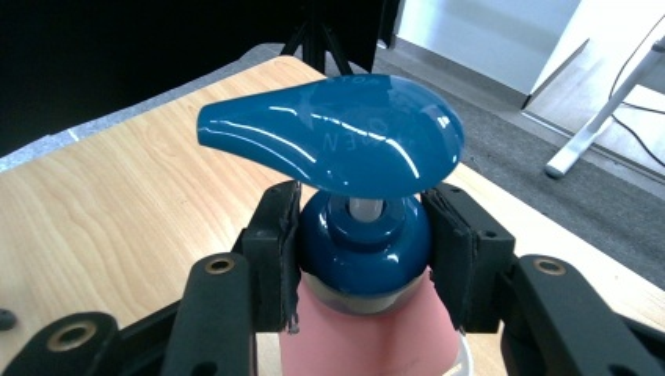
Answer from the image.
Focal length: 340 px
In this picture, how far from the camera is point [47, 138] in m?
Answer:
1.248 metres
Let me know the depth of point [35, 54]. In m, please.
Answer:
0.917 metres
Tell me how far into the scene point [171, 58] sits, measured from the camera. In m, please.
Answer:
1.202 metres
how far is point [35, 54] from point [551, 267] in real life
In m, please.
Answer:
1.258 metres
Guess how far point [551, 267] is from the lens. In m, please.
Answer:
0.067 metres
